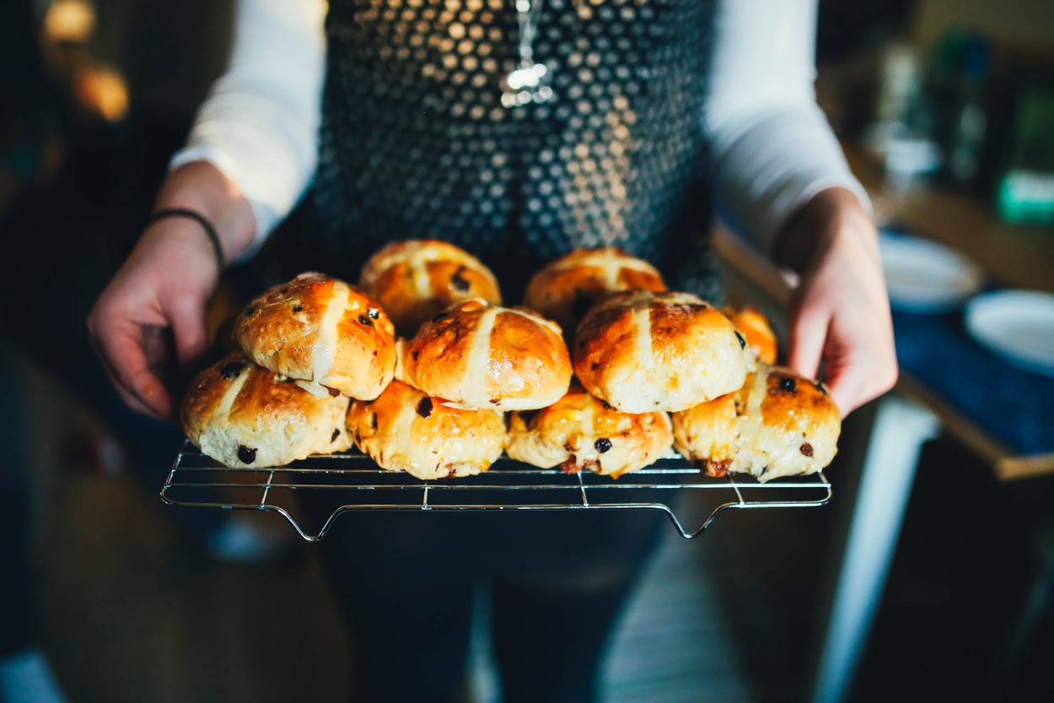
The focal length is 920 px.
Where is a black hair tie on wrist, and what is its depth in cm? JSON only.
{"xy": [198, 221], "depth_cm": 51.2}
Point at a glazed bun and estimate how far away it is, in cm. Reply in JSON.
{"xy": [487, 358], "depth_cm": 43.8}
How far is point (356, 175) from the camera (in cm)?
57.9
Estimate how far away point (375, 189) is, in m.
0.577
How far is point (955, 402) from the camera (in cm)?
69.2
